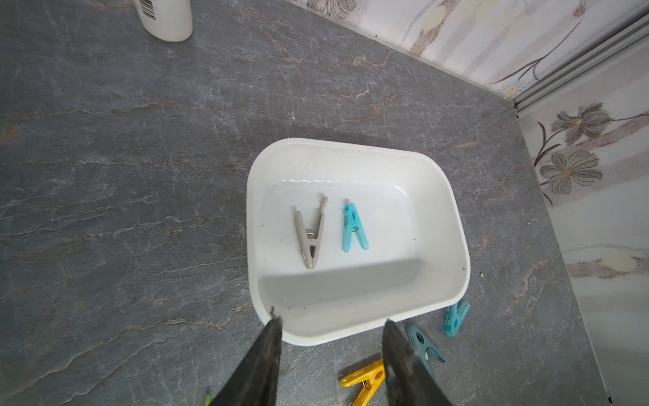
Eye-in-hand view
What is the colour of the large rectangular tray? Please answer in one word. White
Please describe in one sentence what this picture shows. The open jaws of a gripper are above a dark, veined surface on which a white tray holds two clothespins, with further clothespins lying outside it.
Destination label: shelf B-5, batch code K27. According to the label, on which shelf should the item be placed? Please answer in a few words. Shelf B-5
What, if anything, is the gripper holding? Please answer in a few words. It is holding nothing.
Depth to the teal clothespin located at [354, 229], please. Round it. 27 centimetres.
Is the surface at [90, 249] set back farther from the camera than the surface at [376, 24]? No.
